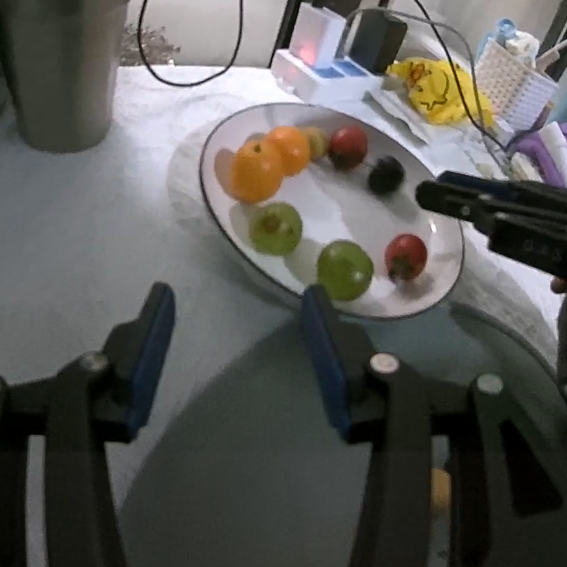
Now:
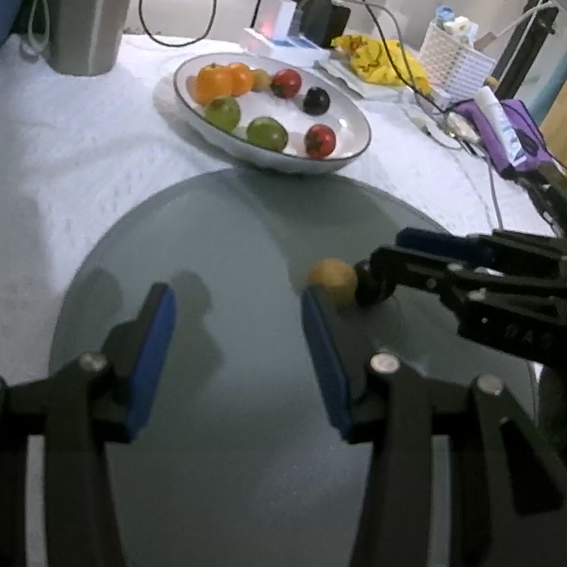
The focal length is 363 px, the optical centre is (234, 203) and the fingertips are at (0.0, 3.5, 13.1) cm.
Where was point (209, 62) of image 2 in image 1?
[248, 131]
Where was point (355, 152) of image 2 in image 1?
[453, 280]
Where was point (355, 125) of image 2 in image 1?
[446, 229]
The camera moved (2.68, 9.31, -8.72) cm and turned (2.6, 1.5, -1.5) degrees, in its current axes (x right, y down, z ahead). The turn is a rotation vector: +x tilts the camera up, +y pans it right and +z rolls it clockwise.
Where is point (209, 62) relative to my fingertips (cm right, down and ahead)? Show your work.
Same point in image 1: (248, 131)
Lens distortion: too large to triangulate
Estimated depth ≈ 33.3 cm
Right of the camera ≈ -2.5 cm
Down from the camera ≈ -13.7 cm
From the fingertips = (right, down, depth) − fingertips = (-2.5, -13.7, 33.3) − (0.0, 3.5, 13.1) = (-2.5, -17.2, 20.2) cm
Would closing now pinch that exact spot? no
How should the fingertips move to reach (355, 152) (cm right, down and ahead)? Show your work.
Same point in image 1: (453, 280)
Lens distortion: significant, but it mostly cancels in the depth
Without the rotation = (453, 280) rotated by (-2.6, -1.5, 1.5) degrees = (440, 302)
Disparity in y = 302 − 152 = 150 px
Pixels from centre = 302 − 203 = 99 px
Depth = (focal length × move down − pixels from centre × move ahead) ÷ disparity = (363 × 9.31 − 99 × (-8.72)) ÷ 150 = (3379.53 − (-863.28)) ÷ 150 = 4242.81 ÷ 150 = 28.3 cm
Right of the camera ≈ 9.9 cm
Down from the camera ≈ -4.2 cm
From the fingertips = (right, down, depth) − fingertips = (9.9, -4.2, 28.3) − (0.0, 3.5, 13.1) = (9.9, -7.7, 15.2) cm
Would closing now pinch that exact spot? no
